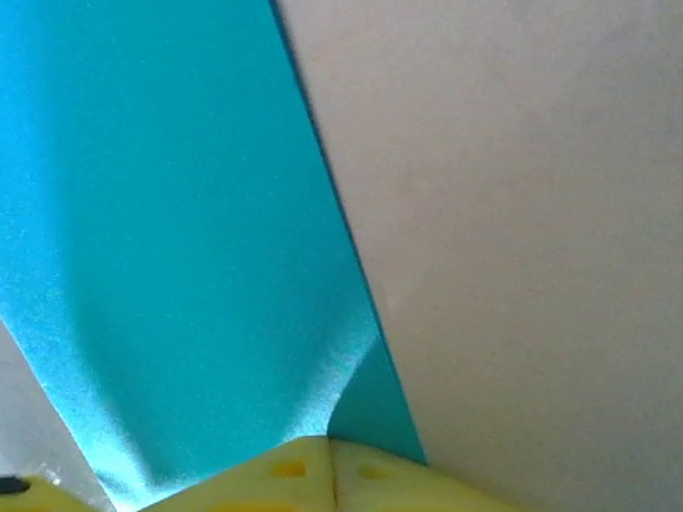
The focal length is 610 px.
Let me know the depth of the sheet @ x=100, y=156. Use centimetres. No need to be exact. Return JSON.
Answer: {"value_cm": 9}
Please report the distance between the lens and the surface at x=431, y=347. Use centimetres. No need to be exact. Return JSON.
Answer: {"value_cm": 7}
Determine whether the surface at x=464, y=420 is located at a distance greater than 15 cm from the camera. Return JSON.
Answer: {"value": false}
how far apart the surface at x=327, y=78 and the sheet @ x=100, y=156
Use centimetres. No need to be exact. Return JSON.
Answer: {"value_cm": 4}
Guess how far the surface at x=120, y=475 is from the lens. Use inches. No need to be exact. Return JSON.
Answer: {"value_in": 6}
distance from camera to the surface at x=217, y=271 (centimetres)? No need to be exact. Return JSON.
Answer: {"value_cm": 9}
